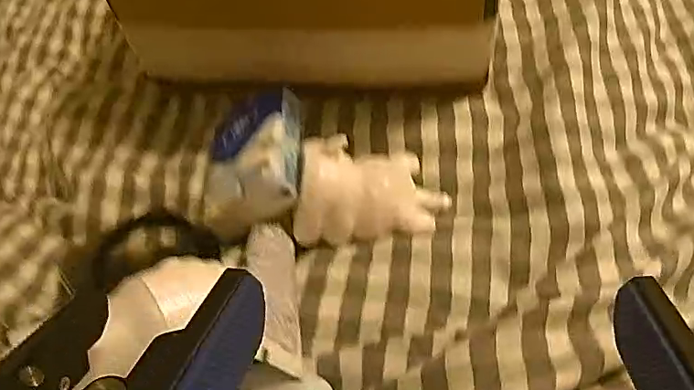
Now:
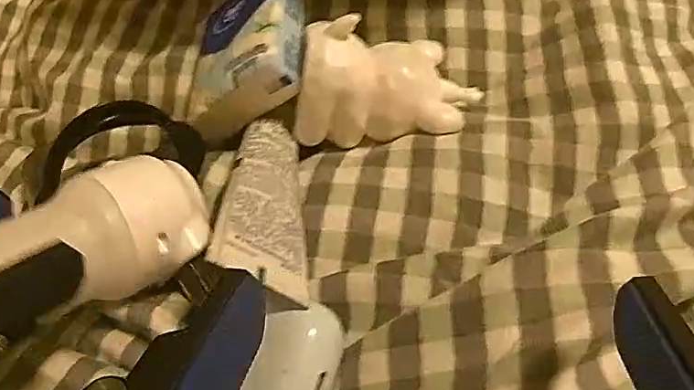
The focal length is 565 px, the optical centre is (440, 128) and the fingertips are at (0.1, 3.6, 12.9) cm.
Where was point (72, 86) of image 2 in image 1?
[96, 183]
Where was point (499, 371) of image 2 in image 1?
out of view
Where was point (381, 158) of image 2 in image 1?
[367, 256]
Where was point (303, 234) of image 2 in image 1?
[299, 323]
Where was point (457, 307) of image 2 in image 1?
[426, 377]
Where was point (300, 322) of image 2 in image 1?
out of view
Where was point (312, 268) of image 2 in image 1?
[309, 348]
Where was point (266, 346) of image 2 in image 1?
out of view
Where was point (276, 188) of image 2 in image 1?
[277, 284]
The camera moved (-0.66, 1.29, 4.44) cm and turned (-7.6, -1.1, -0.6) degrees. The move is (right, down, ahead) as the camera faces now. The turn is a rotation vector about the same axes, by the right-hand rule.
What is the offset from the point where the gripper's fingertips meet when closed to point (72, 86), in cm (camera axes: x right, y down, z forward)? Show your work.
In image 1: (96, 183)
Lens distortion: too large to triangulate
Depth by eye ~ 23.2 cm
Right of the camera ~ -17.9 cm
Down from the camera ~ -2.1 cm
From the fingertips = (right, down, depth) - fingertips = (-17.9, -2.1, 23.2) - (0.1, 3.6, 12.9) = (-18.0, -5.7, 10.3) cm
Would the fingertips close on that exact spot? no
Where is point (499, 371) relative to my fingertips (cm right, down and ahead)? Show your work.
In image 1: out of view, so can't triangulate
Depth by eye ~ 13.2 cm
Right of the camera ~ 1.5 cm
Down from the camera ~ 6.1 cm
From the fingertips = (right, down, depth) - fingertips = (1.5, 6.1, 13.2) - (0.1, 3.6, 12.9) = (1.4, 2.5, 0.3) cm
Would the fingertips close on that exact spot? no
